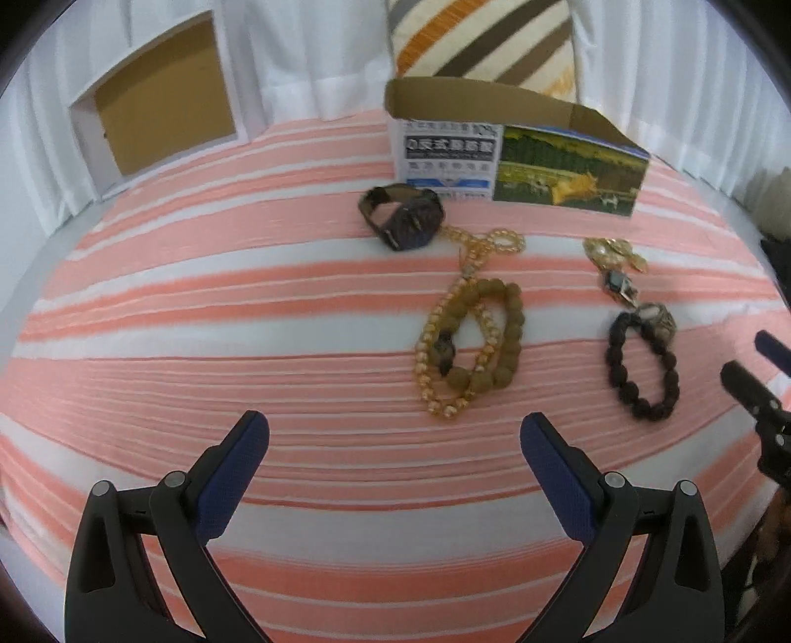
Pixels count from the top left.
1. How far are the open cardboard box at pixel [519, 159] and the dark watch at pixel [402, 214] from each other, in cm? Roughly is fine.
About 13 cm
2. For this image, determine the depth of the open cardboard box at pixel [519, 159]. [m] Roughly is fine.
About 0.22 m
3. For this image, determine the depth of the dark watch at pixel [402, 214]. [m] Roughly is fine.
About 0.19 m
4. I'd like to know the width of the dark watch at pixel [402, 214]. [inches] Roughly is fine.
About 2 in
